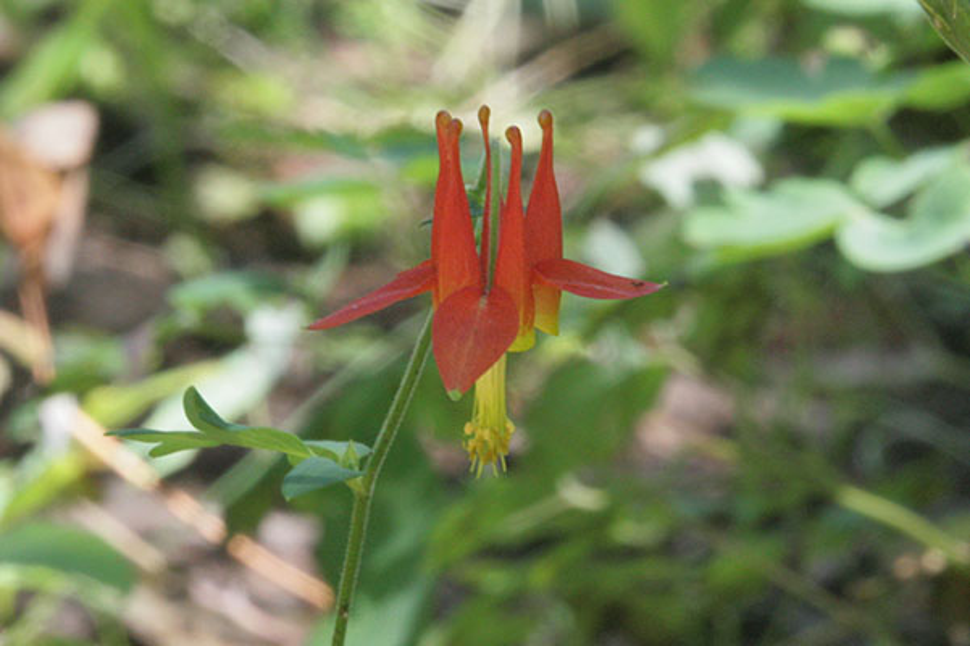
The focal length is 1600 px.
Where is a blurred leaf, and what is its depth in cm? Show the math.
Pixel: (799, 89)
Edges: (691, 83), (903, 96)
Span in the image = sqrt((903 - 691)^2 + (96 - 83)^2) = 212 px
Real span: about 3.7 cm
Distance from the camera = focal length * real span / span in the image = 1600 * 3.7 / 212 = 27.9 cm
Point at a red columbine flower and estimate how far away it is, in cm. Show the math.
Pixel: (491, 288)
Edges: (472, 465), (514, 126)
Span in the image = sqrt((514 - 472)^2 + (465 - 126)^2) = 342 px
Real span: about 3.8 cm
Distance from the camera = focal length * real span / span in the image = 1600 * 3.8 / 342 = 17.8 cm
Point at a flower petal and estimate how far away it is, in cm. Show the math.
Pixel: (544, 230)
Edges: (544, 110), (547, 333)
Span in the image = sqrt((547 - 544)^2 + (333 - 110)^2) = 223 px
Real span: about 2.5 cm
Distance from the camera = focal length * real span / span in the image = 1600 * 2.5 / 223 = 17.9 cm
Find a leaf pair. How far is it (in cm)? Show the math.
Pixel: (275, 440)
Edges: (110, 433), (362, 472)
Span in the image = sqrt((362 - 110)^2 + (472 - 433)^2) = 255 px
Real span: about 2.7 cm
Distance from the camera = focal length * real span / span in the image = 1600 * 2.7 / 255 = 16.9 cm
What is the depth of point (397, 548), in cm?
28.0
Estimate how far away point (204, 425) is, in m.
0.165
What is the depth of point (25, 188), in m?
0.365
